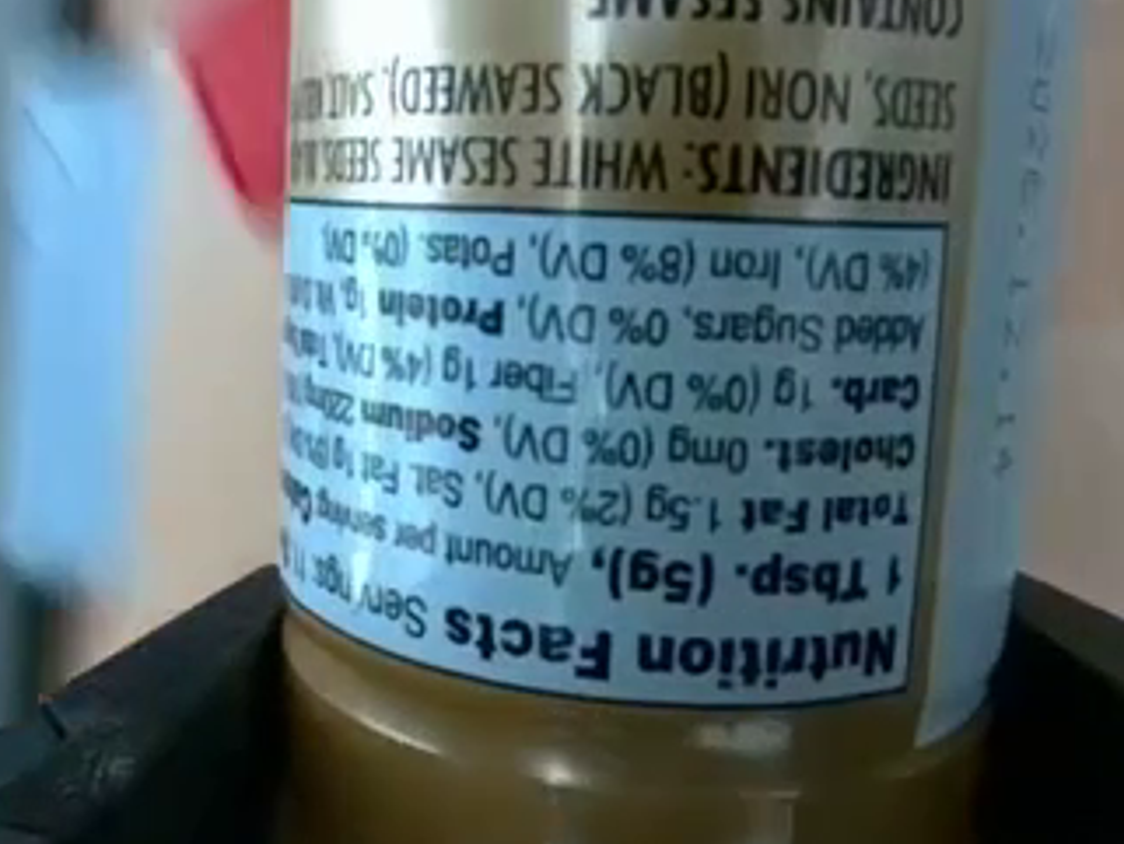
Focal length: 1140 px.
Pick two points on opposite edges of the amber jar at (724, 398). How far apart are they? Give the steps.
True span ~ 5.0 cm
Opposite edges: (286, 390), (1017, 404)
Span in the image = sqrt((1017 - 286)**2 + (404 - 390)**2) = 731 px
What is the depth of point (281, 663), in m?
0.085
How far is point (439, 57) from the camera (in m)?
0.068
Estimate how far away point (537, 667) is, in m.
0.069
